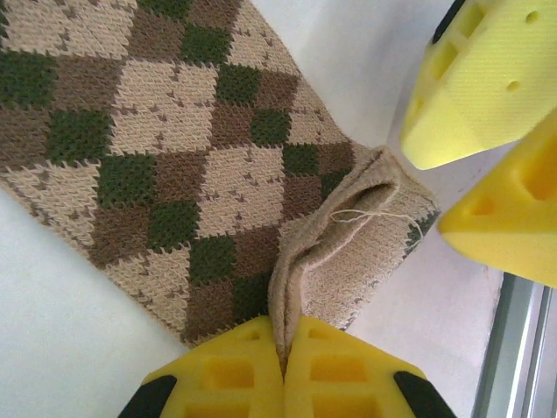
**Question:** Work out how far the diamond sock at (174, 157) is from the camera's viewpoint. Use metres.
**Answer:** The depth is 0.083m.

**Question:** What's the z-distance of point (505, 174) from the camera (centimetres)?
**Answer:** Approximately 6.8cm.

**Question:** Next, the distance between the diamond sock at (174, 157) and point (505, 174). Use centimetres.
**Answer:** ~7.2cm

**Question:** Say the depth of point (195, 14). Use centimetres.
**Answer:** Roughly 8.8cm from the viewpoint.

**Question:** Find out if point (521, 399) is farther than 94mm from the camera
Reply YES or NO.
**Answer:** YES

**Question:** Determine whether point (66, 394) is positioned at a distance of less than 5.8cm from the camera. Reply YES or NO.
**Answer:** NO

